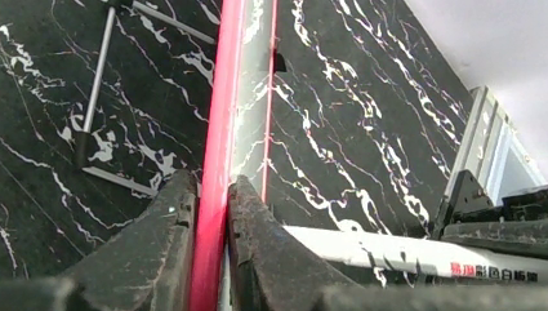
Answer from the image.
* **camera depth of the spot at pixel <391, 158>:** 25.1 in
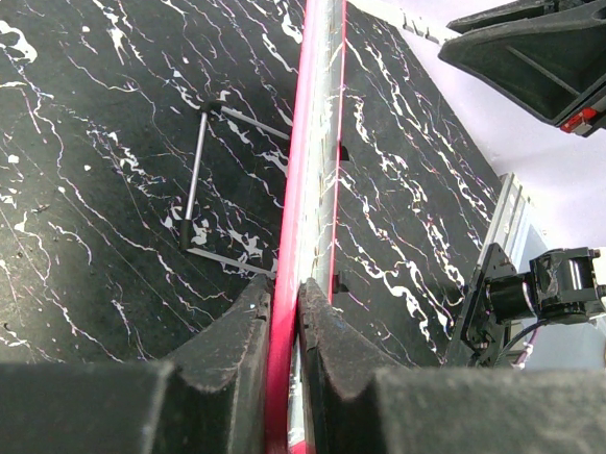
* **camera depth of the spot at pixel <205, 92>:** 16.8 in
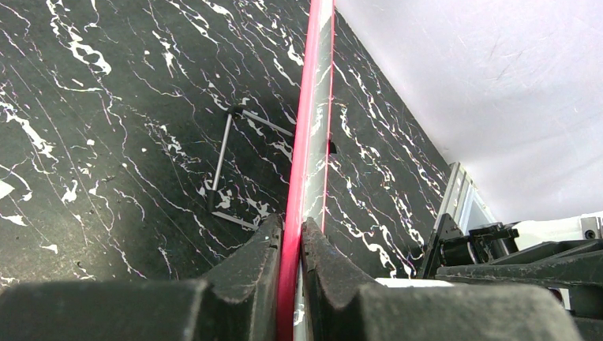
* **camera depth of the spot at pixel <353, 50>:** 28.3 in
